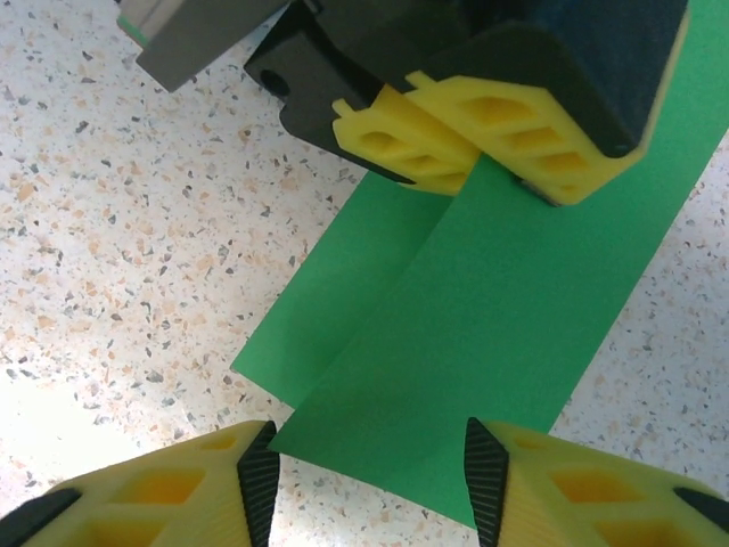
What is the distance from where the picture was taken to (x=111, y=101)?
0.13 m

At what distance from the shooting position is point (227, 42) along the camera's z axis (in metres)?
0.07

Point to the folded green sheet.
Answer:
(490,319)

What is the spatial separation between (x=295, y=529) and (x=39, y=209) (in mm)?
120

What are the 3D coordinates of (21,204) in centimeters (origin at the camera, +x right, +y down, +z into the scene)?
(-9.9, -2.1, 12.7)

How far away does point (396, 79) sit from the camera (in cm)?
6.6

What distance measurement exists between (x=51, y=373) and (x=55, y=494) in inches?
3.06

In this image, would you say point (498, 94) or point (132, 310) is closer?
point (498, 94)

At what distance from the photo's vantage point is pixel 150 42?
0.259ft

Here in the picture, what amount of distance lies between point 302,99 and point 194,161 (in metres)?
0.07

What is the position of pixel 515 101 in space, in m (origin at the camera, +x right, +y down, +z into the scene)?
(0.024, -0.028, 0.071)

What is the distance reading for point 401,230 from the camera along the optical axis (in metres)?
0.14

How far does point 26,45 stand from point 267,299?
10.3cm

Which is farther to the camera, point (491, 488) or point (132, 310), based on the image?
point (132, 310)

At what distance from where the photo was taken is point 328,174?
0.469ft

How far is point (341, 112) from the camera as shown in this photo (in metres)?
0.08

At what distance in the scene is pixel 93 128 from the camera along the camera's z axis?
13.2 cm

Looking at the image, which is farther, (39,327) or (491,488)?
(39,327)
